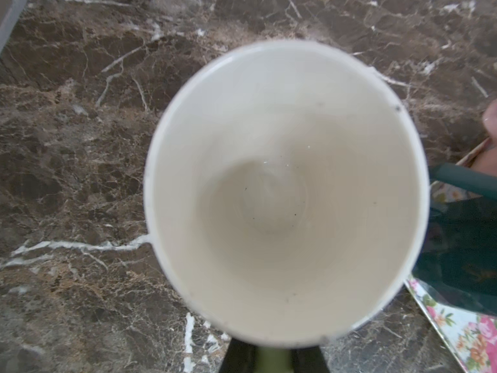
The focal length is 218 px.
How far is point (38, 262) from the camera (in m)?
0.17
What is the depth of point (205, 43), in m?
0.22
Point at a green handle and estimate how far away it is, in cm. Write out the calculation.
Pixel: (273, 369)
Opposite edges: (255, 367), (292, 367)
Size in the image = 292 - 255 = 37 px
Actual size: about 1.1 cm
Depth = focal length * actual size / size in the image = 218 * 1.1 / 37 = 6.5 cm
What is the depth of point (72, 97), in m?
0.20
